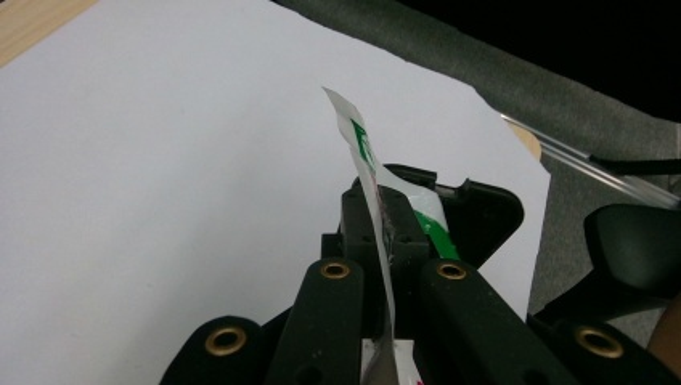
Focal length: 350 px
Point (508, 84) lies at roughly 140.1 centimeters from the camera.
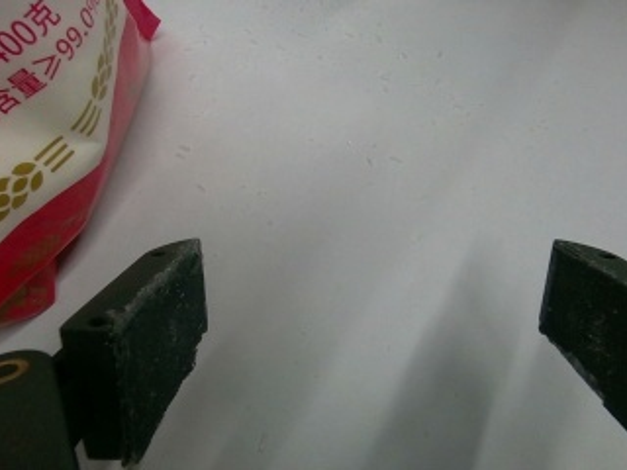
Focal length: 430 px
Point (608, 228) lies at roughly 13.7 centimeters from the camera.
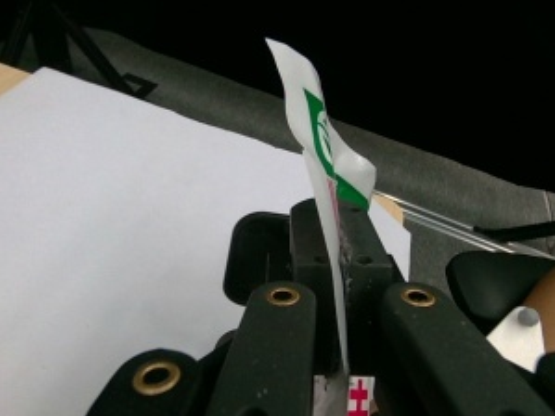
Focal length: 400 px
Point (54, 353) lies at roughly 30.4 centimeters from the camera.
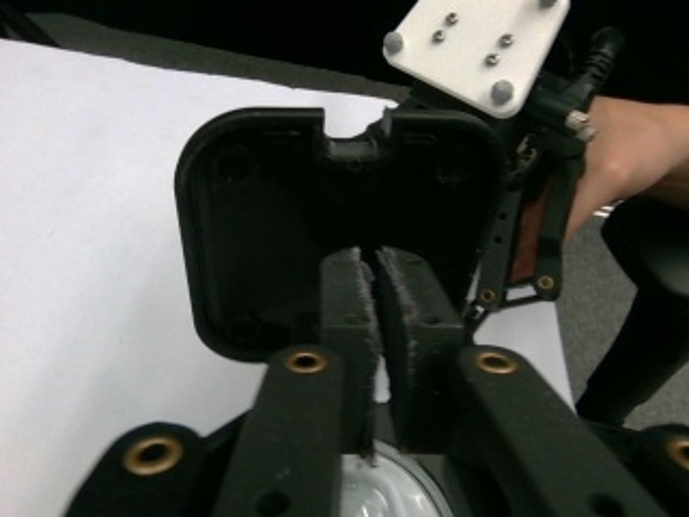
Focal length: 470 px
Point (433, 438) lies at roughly 7.8 centimeters from the camera.
